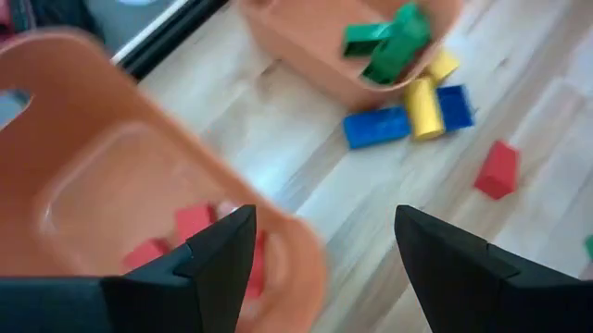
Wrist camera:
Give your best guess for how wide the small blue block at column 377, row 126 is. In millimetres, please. around 34 millimetres
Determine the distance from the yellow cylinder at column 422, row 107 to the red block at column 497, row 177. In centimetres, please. around 10.1 centimetres
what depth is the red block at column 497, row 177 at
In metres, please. around 0.297 metres
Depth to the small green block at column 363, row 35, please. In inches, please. around 12.4 inches
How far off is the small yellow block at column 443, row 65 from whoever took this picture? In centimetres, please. around 31.6 centimetres
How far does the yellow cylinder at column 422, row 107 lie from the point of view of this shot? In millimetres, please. around 308 millimetres
